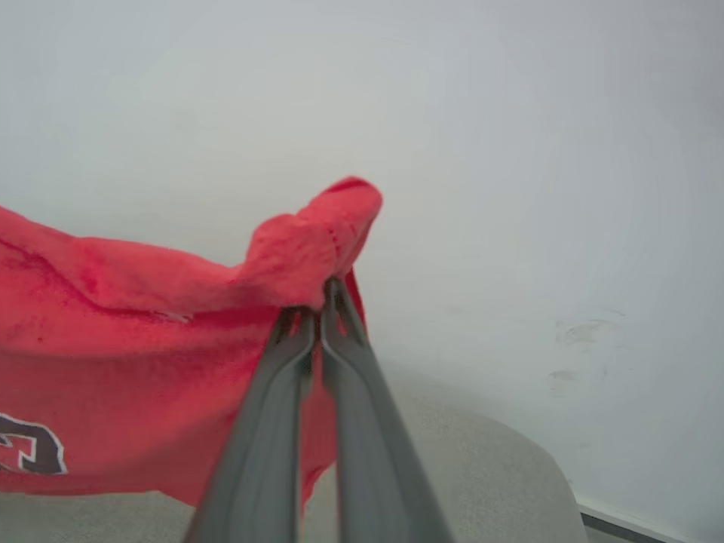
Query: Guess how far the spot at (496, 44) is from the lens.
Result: around 0.484 metres
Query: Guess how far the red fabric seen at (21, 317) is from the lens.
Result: around 0.101 metres
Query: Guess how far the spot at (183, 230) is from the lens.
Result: around 0.692 metres
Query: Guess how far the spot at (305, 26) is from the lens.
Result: around 0.504 metres
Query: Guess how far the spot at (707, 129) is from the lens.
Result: around 0.491 metres
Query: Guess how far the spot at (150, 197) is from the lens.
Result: around 0.671 metres
